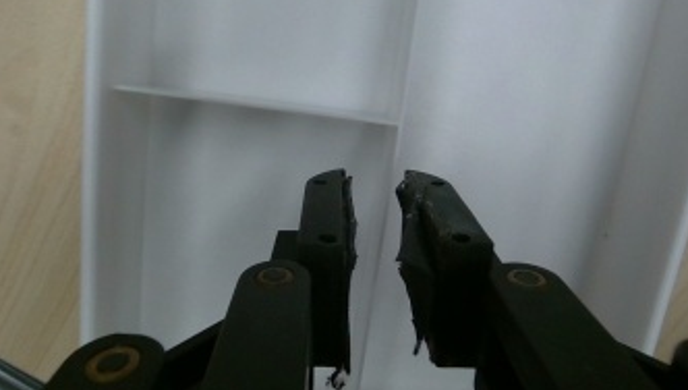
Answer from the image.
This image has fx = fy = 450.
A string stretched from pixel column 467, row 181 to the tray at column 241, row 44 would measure 8.4 centimeters.
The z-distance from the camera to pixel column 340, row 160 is 14.7 centimeters.
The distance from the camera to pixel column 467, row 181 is 14.9 centimeters.
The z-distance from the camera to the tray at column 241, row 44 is 13.8 centimeters.
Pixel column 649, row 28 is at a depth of 13.8 centimeters.
